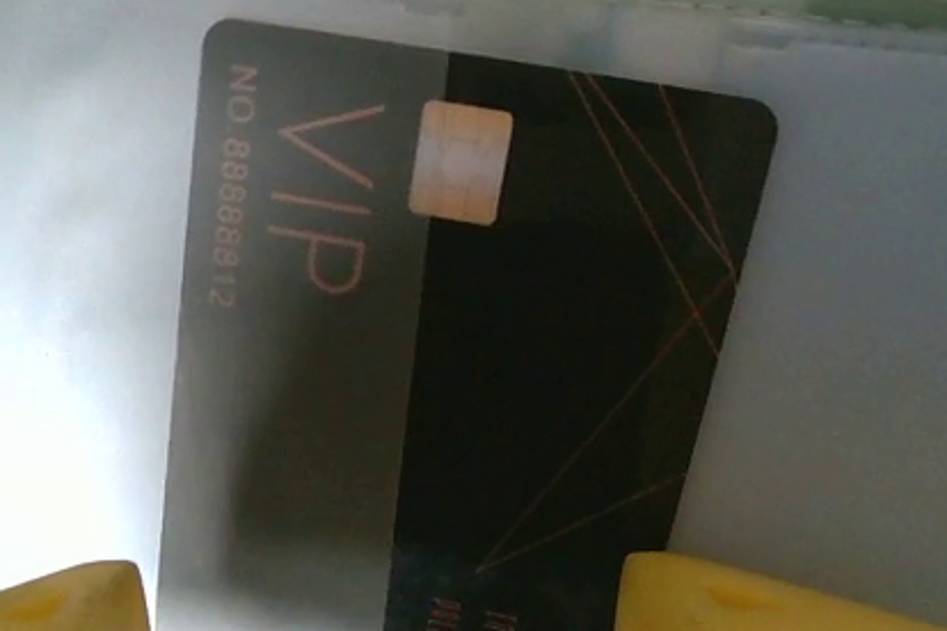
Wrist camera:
the credit card seen at (550, 350) horizontal side vs hand: right
hand-cam up/down offset from the gripper axis to the credit card seen at (550, 350) (m; count down as positive): -0.024
end effector to the credit card seen at (550, 350) axial (m): 0.011
